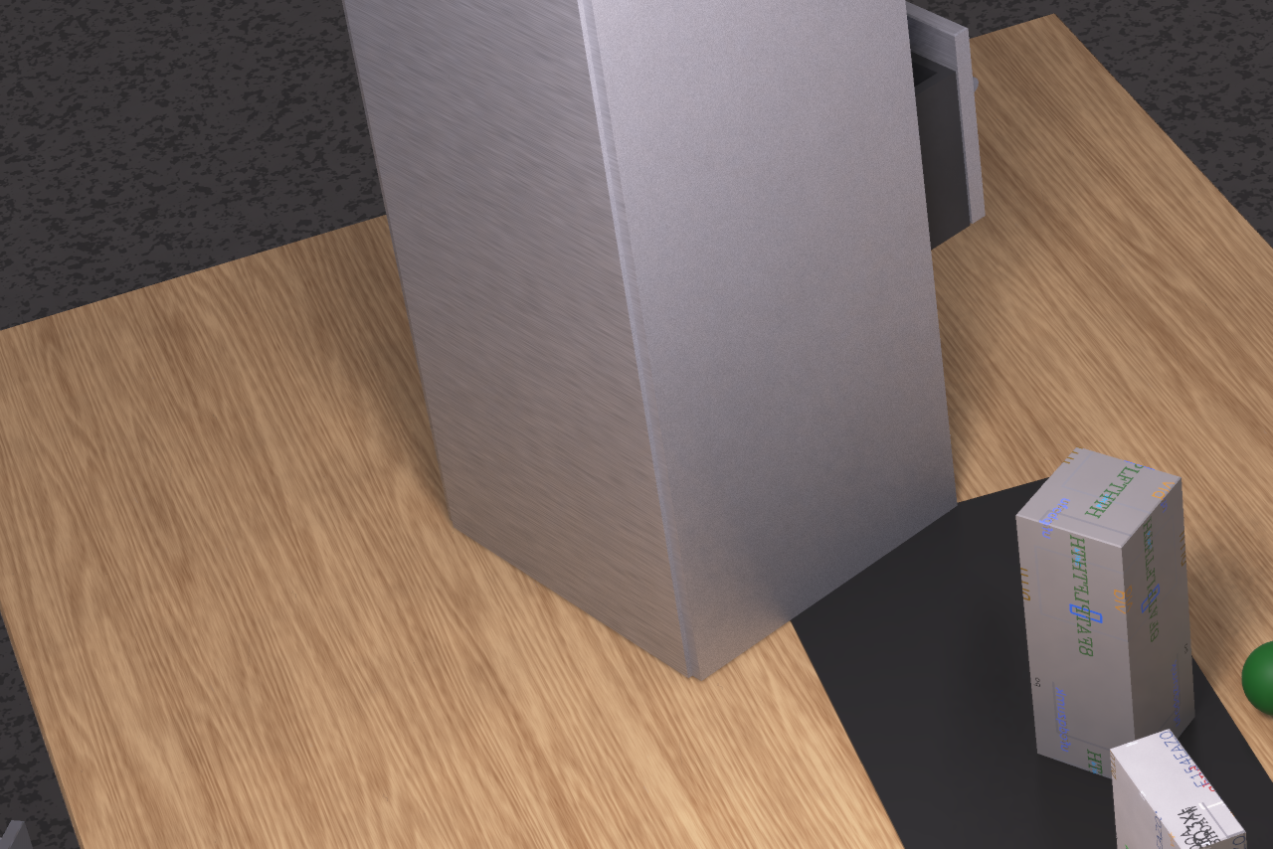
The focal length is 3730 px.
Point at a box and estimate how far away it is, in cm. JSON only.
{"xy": [1105, 607], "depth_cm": 215.9}
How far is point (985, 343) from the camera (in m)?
2.62
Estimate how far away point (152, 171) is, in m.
4.41
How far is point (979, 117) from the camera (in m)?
2.85
